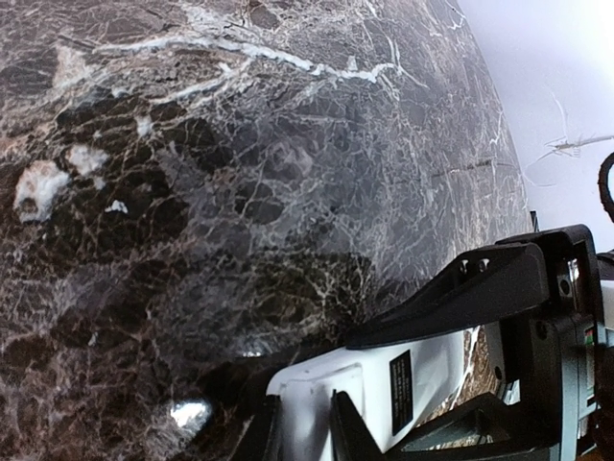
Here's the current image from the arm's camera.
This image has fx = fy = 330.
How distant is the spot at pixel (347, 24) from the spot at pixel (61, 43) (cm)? 15.3
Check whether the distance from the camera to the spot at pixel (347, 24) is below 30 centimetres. yes
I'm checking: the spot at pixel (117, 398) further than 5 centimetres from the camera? yes
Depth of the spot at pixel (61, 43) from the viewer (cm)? 6.8
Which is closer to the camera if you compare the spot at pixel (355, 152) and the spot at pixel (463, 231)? spot at pixel (355, 152)
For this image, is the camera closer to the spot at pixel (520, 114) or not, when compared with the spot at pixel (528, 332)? no
